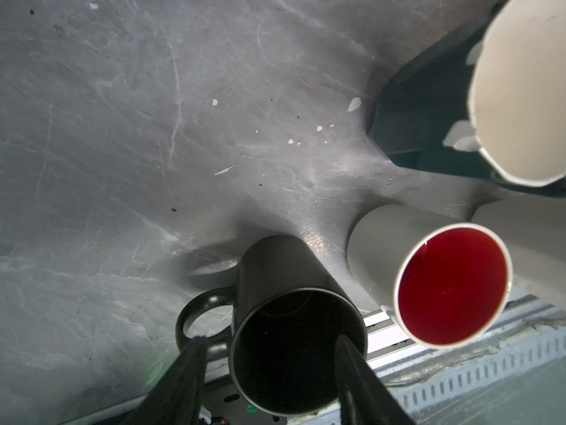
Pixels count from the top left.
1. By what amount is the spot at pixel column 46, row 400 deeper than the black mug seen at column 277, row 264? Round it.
roughly 0.05 metres
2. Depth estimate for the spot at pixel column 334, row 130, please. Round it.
roughly 0.21 metres
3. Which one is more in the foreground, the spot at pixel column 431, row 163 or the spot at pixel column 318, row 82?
the spot at pixel column 431, row 163
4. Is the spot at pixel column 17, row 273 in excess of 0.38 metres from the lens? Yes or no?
no
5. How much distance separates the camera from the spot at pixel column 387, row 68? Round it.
roughly 0.21 metres
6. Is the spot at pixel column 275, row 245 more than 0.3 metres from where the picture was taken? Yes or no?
no
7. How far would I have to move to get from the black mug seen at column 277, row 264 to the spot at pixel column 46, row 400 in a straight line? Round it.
roughly 0.27 metres
